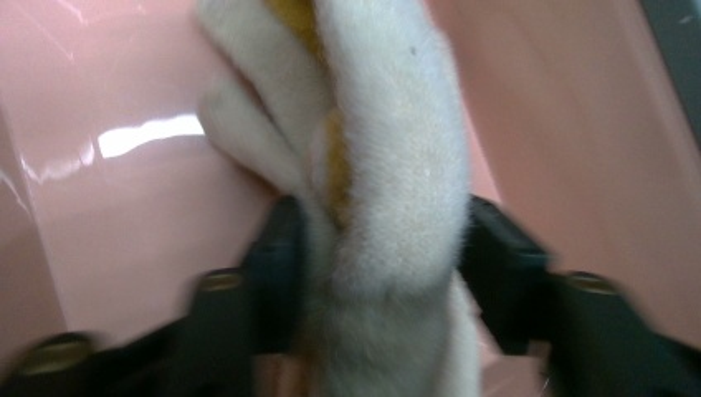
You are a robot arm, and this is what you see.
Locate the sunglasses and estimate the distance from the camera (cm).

can't see any sunglasses

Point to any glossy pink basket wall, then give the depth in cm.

(149, 138), 14 centimeters

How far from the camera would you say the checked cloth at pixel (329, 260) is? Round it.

no checked cloth in this image

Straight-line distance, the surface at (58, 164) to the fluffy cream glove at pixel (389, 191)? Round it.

approx. 13 centimeters

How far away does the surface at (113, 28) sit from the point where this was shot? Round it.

approx. 14 centimeters

